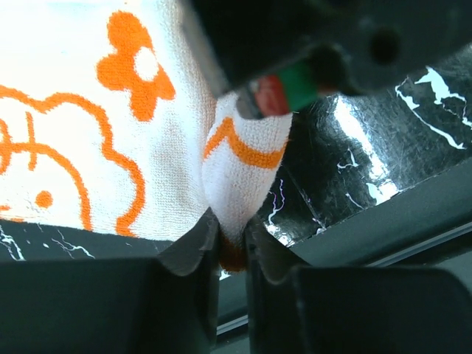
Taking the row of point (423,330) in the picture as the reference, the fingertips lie above it.
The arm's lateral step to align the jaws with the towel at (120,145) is 0.061 metres left.
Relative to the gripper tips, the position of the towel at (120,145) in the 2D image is higher.
